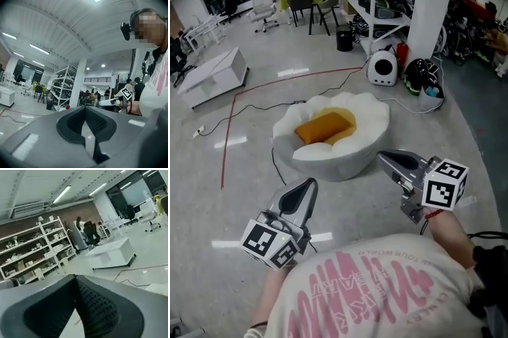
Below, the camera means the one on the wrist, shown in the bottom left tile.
### The spot at (x=89, y=195) — depth? Roughly is fine. Reply in plain English.
In this image, the depth of the spot at (x=89, y=195) is roughly 4.8 m.

### Tell me the distance from the viewpoint to the spot at (x=52, y=265). Roughly is fine. Reply in plain English.
The estimated depth of the spot at (x=52, y=265) from the camera is 4.6 m.

### Find which of the spot at (x=142, y=214) and the spot at (x=62, y=248) lies farther from the camera. Reply in plain English.
Out of the spot at (x=142, y=214) and the spot at (x=62, y=248), the one further from the camera is the spot at (x=62, y=248).

